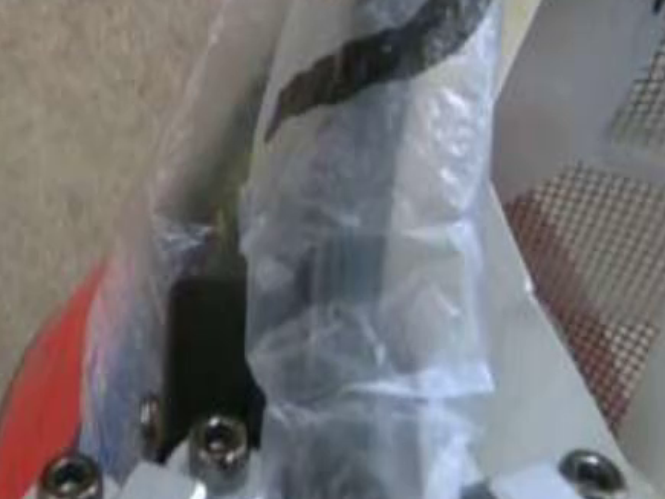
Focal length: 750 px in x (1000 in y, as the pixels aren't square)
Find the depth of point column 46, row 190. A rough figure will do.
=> 486 mm.
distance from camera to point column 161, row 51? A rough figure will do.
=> 571 mm.
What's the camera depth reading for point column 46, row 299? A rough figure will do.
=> 458 mm.
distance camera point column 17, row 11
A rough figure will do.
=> 527 mm.
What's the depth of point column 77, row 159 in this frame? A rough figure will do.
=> 504 mm.
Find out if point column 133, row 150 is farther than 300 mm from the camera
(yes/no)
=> Yes.
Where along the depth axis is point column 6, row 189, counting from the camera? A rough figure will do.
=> 473 mm.
